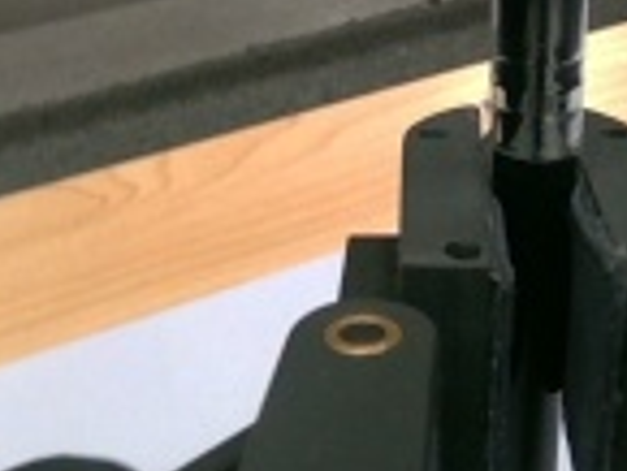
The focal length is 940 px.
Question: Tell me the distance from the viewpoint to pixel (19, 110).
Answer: 138.9 centimetres

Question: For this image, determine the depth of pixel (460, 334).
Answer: 8.0 centimetres

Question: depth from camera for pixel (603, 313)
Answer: 7.9 centimetres

